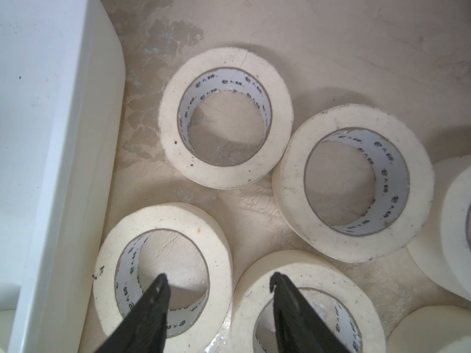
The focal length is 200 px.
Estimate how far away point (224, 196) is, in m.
0.200
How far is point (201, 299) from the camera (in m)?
0.187
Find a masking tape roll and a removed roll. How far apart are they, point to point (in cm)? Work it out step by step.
Masking tape roll: at (224, 69), depth ≈ 17.2 cm
Removed roll: at (355, 125), depth ≈ 16.1 cm
Difference across the image ≈ 11.7 cm
Depth difference = 17.2 - 16.1 = 1.1 cm
Total distance = sqrt(difference across the image^2 + depth difference^2) = sqrt(11.7^2 + 1.1^2) = 11.8 cm
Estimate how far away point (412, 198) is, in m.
0.154
